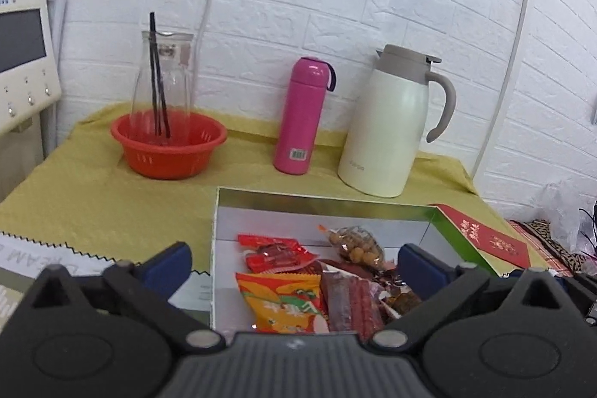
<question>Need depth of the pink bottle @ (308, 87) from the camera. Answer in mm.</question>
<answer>510 millimetres</answer>
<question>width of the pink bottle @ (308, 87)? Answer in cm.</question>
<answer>6.2 centimetres</answer>
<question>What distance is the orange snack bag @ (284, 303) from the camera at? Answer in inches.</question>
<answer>8.9 inches</answer>
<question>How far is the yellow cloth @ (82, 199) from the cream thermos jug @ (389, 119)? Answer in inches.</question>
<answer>18.9 inches</answer>
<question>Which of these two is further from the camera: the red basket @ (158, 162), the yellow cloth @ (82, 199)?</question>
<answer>the red basket</answer>
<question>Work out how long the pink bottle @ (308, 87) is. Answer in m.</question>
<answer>0.202 metres</answer>
